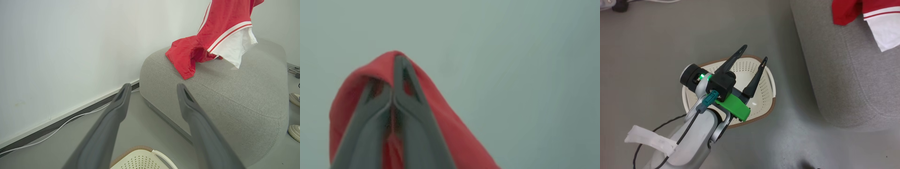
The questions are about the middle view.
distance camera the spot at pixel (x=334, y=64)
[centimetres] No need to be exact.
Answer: 37 centimetres
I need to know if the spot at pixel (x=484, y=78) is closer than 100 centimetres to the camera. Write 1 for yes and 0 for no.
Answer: 1
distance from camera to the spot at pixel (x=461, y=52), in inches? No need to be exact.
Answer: 20 inches
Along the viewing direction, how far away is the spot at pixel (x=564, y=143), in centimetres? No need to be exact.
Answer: 76 centimetres
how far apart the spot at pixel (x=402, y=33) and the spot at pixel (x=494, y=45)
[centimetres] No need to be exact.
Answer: 19 centimetres
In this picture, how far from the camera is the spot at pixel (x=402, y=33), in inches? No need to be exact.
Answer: 17 inches
